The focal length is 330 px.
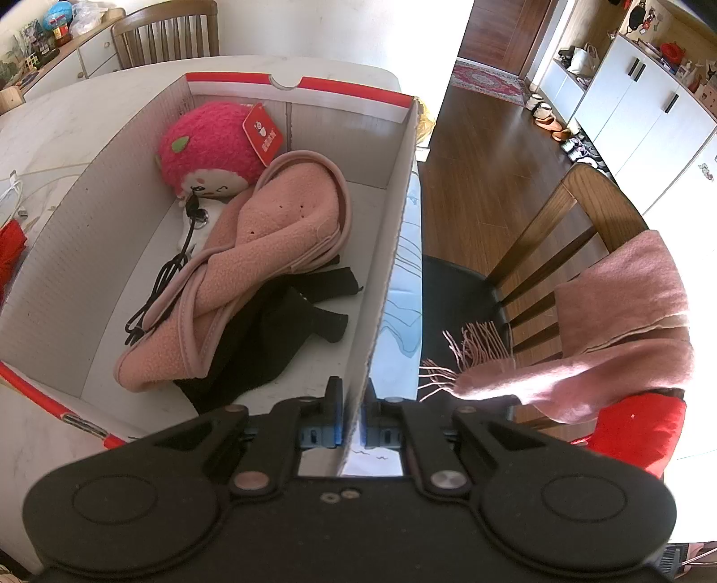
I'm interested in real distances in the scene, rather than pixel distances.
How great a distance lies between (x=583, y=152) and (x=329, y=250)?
91.93 inches

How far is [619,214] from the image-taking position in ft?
1.161

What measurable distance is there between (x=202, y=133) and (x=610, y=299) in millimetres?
500

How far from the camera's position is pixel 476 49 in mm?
2023

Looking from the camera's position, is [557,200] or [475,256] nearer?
[557,200]

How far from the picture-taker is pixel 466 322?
2.074 feet

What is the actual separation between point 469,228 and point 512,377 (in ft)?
3.129

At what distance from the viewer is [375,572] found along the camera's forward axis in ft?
0.118

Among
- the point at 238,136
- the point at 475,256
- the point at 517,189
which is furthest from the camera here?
the point at 517,189

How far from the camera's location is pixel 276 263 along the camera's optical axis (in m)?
0.201

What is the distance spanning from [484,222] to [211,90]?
4.268 ft

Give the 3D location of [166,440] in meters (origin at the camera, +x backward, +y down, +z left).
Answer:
(-0.065, 0.031, 0.043)

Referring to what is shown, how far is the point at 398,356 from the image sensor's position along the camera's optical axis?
244 millimetres

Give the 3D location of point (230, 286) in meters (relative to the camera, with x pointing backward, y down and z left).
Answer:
(-0.191, -0.013, 0.073)

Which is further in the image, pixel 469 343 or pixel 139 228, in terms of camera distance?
pixel 469 343

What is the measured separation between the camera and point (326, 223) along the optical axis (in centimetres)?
22.0

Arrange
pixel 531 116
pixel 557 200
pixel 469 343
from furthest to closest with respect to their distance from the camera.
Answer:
pixel 531 116, pixel 469 343, pixel 557 200

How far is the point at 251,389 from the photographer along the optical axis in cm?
21.8

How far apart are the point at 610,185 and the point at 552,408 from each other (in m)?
0.348

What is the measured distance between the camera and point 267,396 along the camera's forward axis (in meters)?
0.218

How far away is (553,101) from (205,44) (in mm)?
2494

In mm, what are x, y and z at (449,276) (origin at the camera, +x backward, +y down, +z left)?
(-677, -66, -204)
